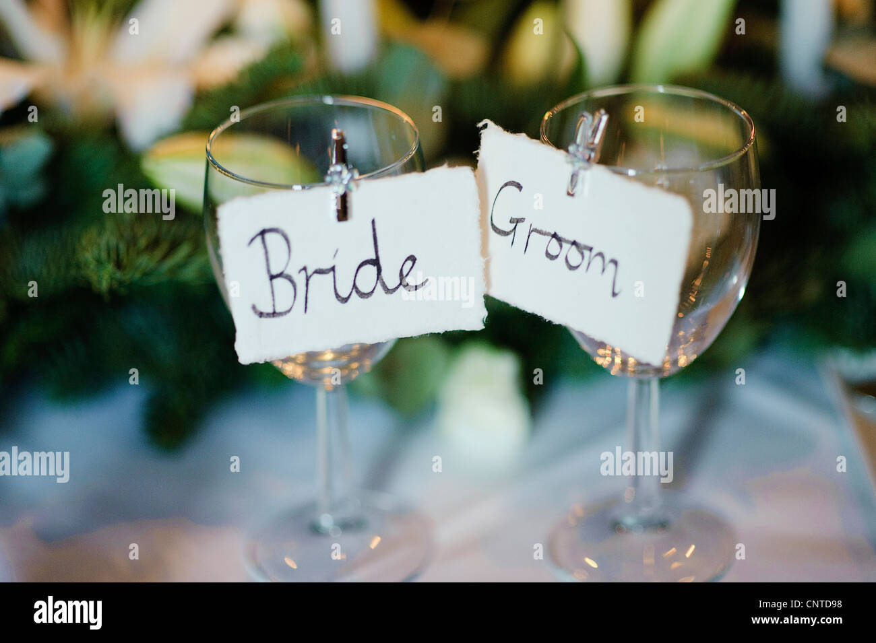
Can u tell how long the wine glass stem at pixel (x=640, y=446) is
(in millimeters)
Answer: 52 millimeters
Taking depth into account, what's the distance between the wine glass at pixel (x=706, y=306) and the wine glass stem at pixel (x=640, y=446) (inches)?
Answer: 3.2 inches
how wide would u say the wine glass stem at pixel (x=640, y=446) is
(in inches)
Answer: 0.3 inches
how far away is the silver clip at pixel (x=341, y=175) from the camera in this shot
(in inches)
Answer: 16.8 inches
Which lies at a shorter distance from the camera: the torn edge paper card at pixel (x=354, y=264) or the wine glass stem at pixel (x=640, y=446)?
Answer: the torn edge paper card
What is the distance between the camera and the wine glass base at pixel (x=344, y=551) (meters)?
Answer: 0.528 meters
